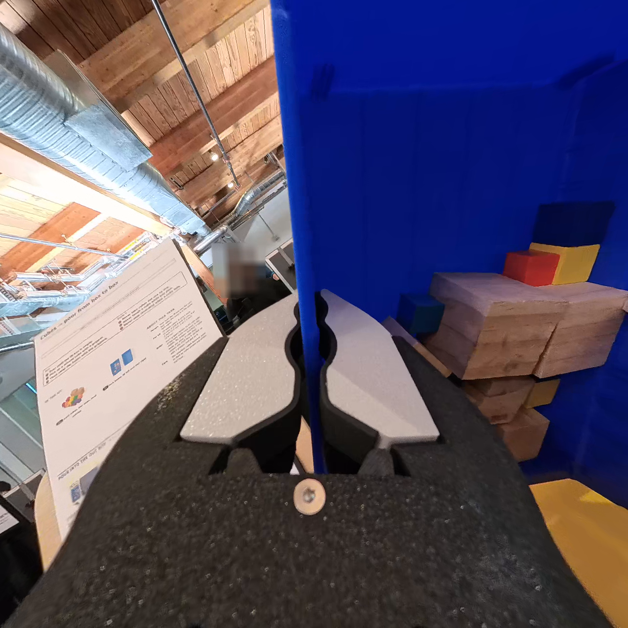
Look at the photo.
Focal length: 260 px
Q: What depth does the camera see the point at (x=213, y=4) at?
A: 2.231 meters.
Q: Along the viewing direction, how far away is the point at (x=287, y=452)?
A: 0.240 meters.
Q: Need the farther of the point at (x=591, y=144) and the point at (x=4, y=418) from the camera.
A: The point at (x=4, y=418).
